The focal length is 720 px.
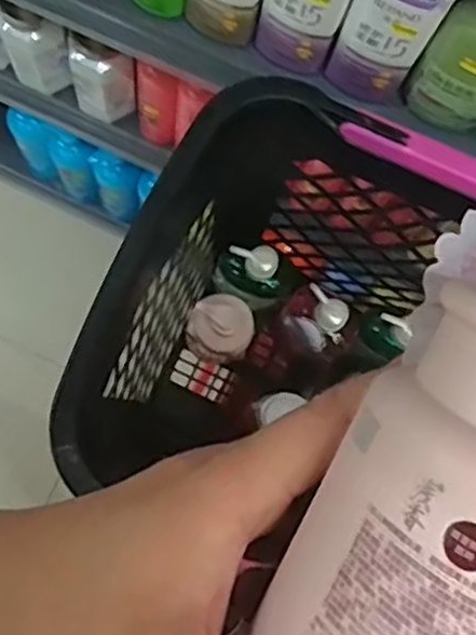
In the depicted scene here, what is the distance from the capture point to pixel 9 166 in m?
1.363

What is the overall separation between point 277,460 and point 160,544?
41 mm

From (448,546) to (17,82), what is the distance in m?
1.021

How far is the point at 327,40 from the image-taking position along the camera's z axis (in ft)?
2.127

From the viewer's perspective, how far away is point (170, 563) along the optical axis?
0.208m

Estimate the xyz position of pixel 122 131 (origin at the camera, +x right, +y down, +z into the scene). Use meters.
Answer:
(-0.175, -0.283, 1.056)

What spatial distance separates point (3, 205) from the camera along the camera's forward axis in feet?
4.766

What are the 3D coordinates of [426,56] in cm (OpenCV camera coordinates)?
(16.7, -23.2, 62.9)

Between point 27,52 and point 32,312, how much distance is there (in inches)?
31.10

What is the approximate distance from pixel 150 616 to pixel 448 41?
0.548 m

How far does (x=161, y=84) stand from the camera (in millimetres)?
889

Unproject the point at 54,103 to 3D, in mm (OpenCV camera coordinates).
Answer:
(-276, -322, 1038)

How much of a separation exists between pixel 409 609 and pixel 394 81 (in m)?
0.595

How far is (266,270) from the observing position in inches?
31.44

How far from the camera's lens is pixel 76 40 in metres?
0.885

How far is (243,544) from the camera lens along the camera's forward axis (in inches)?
8.36

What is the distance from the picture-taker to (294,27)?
0.635m

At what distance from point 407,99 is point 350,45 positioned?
0.089 metres
